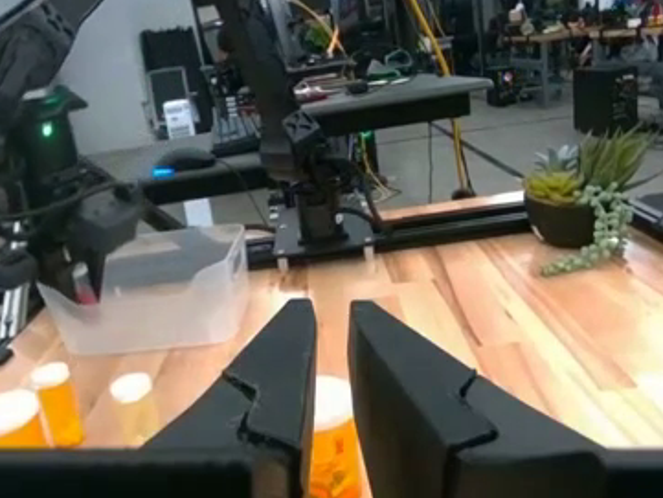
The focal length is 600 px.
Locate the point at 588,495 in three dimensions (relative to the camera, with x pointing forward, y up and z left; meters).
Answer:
(0.041, -0.016, -0.017)

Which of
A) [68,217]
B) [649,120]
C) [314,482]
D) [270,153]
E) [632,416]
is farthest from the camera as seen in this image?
[649,120]

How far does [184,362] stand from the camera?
0.556 meters

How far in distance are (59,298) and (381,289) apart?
13.16 inches

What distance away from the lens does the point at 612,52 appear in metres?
4.504

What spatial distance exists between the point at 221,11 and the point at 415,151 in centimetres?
300.8

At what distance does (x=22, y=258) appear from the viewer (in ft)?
1.624

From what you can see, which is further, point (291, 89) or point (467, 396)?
point (291, 89)

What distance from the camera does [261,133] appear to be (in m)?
0.708

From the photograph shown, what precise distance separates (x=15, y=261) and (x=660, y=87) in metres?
4.747

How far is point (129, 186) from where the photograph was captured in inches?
21.89

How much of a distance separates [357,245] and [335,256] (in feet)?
0.121

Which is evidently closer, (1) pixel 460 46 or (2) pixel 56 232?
(2) pixel 56 232

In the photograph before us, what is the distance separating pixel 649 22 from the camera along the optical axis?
4067 mm

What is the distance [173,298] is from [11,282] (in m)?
0.143

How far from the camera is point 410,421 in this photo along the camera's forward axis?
0.247 ft

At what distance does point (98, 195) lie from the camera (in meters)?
0.535

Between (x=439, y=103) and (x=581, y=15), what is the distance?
3.798 m

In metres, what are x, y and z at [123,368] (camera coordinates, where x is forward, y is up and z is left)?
(0.556, -0.113, 0.198)

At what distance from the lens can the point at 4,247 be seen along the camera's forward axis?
507 mm

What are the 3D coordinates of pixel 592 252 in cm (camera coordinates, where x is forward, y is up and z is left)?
(65.9, -0.3, -27.6)

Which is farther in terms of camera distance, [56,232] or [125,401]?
[56,232]

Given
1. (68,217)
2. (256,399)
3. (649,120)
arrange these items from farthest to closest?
(649,120)
(68,217)
(256,399)
